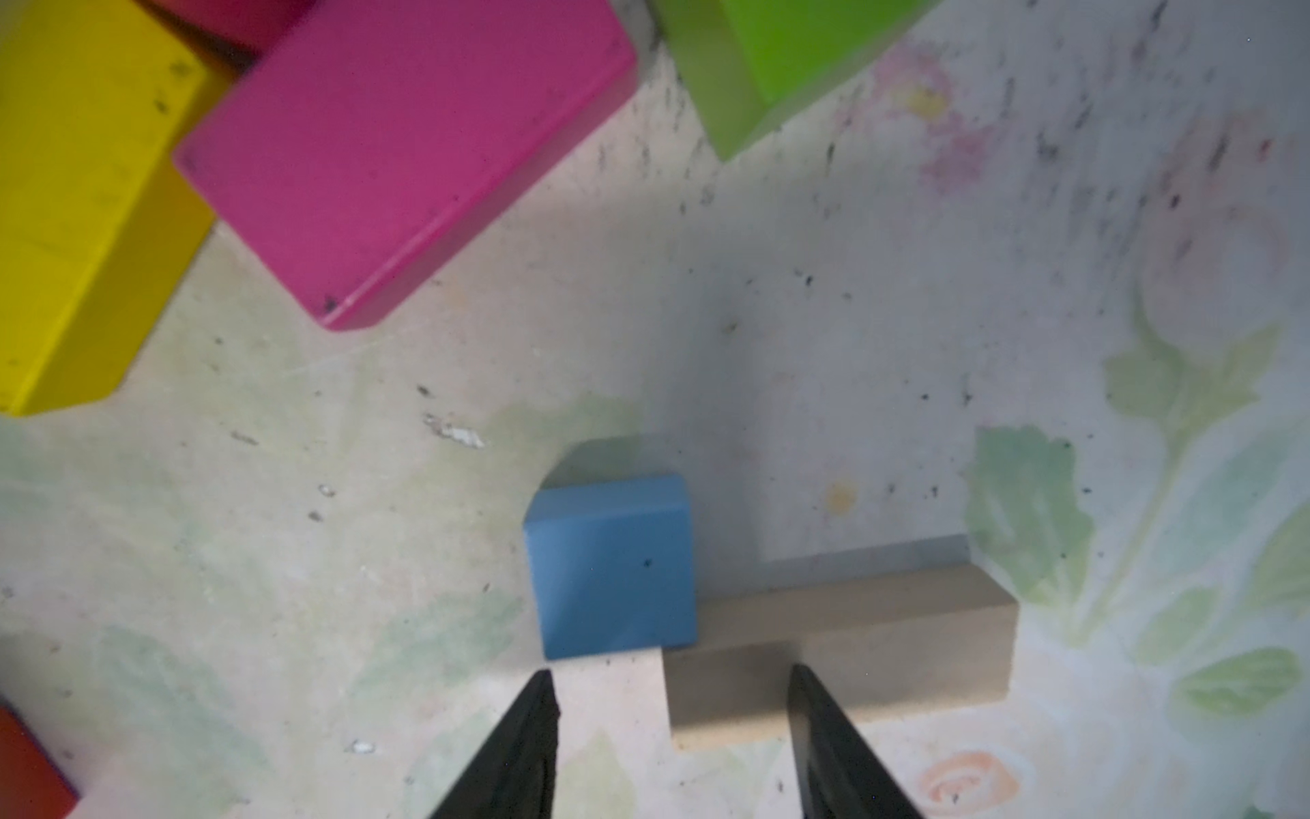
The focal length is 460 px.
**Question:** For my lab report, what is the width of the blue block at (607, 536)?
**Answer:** Maybe 2.9 cm.

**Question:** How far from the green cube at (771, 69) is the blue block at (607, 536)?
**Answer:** Close to 6.8 cm.

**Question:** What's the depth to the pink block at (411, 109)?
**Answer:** I'd estimate 6.2 cm.

